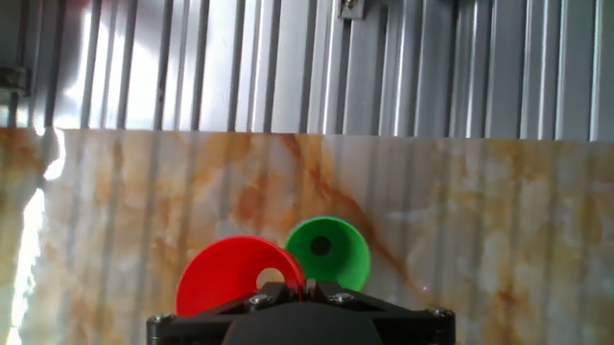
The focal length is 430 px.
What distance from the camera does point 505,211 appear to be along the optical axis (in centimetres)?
47.3

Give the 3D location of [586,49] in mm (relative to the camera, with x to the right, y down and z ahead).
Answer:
(308, -133, 483)

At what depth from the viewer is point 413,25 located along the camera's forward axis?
1.588 ft

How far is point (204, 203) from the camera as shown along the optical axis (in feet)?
1.544

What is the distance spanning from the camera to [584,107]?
480 millimetres

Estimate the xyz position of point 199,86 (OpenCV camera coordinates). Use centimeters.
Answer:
(-12.2, -9.0, 47.8)

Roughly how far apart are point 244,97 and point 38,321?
325 mm

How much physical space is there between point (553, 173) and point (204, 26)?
416 mm

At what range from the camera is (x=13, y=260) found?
0.465m

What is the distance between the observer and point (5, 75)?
1.495 ft

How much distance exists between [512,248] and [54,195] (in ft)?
1.635

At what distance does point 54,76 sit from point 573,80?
571mm

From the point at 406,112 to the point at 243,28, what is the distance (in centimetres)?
20.4

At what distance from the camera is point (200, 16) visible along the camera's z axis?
483 millimetres

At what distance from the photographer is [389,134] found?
1.566ft

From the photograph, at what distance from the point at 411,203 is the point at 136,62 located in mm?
339

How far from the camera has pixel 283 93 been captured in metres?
0.479

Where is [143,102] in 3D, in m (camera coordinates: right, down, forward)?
(-0.182, -0.073, 0.477)
